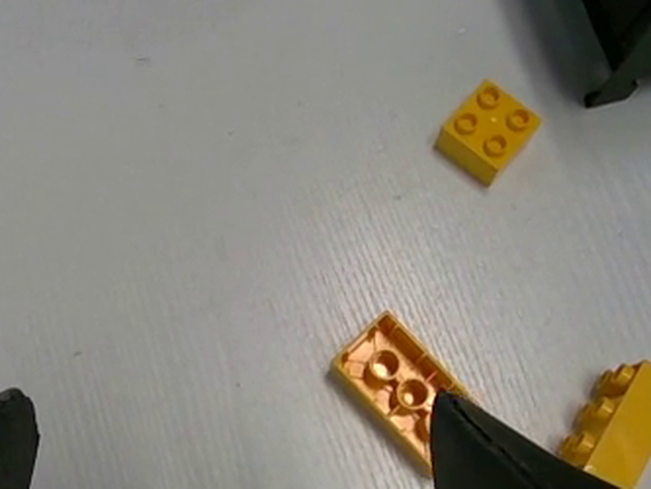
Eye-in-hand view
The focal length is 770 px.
Question: How far is the surface at (186, 241) from where the picture was taken? A rough figure will do.
Answer: Around 345 millimeters.

Question: What's the distance from my viewpoint to the surface at (460, 466)? A rough figure will do.
Answer: Around 127 millimeters.

Question: Tell me the distance from the camera to the surface at (65, 482). A rough figure will do.
Answer: Around 309 millimeters.

Question: Where along the depth axis is the surface at (22, 32), counting from the camera? A rough figure will do.
Answer: Around 377 millimeters.

